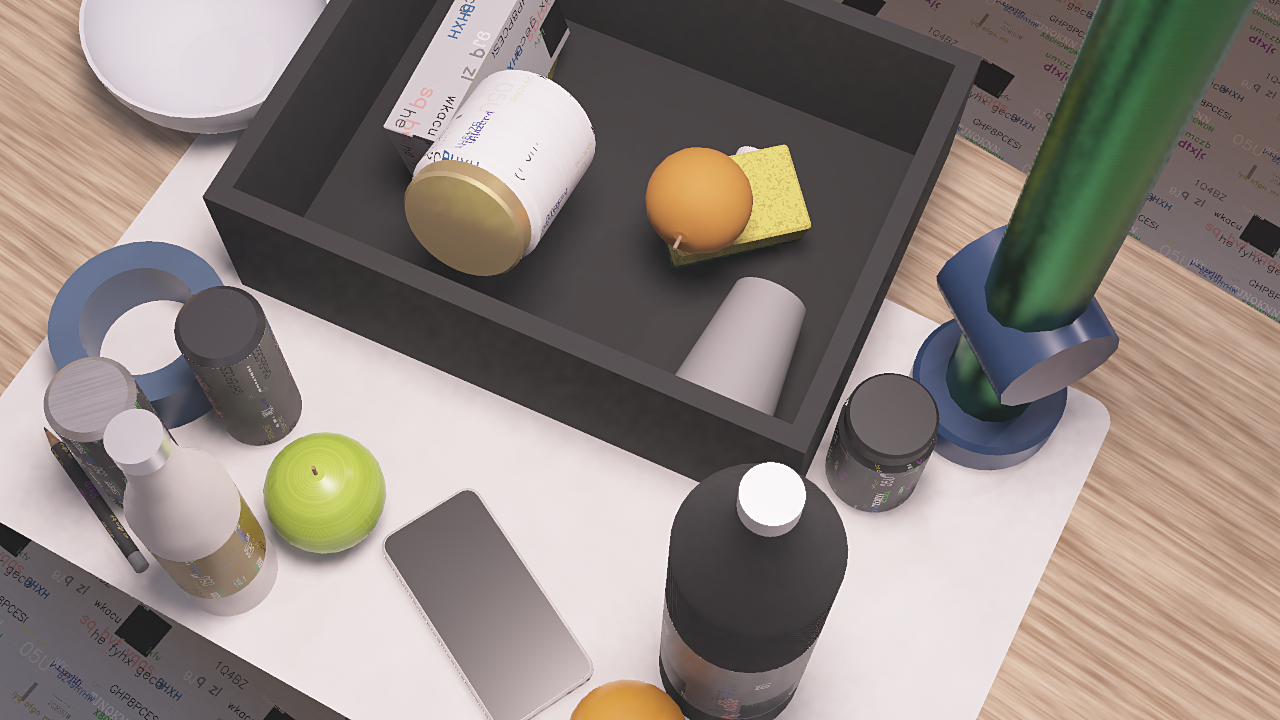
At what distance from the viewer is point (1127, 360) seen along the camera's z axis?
112.4cm

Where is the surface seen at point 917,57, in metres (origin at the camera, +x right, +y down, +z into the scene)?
(0.179, -0.196, 1.084)

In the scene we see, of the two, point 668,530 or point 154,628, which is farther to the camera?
point 154,628

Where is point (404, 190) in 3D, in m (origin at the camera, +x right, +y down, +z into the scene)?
(-0.164, -0.118, 1.165)

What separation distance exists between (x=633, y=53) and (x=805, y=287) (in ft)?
0.728

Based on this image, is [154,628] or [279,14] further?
[154,628]

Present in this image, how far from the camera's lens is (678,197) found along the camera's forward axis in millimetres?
1033

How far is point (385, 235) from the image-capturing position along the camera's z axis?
3.775ft

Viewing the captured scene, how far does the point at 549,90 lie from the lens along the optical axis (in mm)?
1032

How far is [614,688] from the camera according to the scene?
97.1 cm

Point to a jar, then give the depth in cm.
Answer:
(499, 173), 98.5 cm

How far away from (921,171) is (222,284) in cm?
45.2

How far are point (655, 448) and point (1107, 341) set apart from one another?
28.7 centimetres

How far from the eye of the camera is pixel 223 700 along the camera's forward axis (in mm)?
1806

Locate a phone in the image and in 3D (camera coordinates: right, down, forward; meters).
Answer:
(487, 608), at (-0.095, 0.154, 1.039)

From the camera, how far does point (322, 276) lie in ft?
3.467

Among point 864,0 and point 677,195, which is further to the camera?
point 864,0

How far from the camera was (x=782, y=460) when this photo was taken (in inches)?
38.91

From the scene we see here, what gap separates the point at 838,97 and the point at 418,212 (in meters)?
0.323
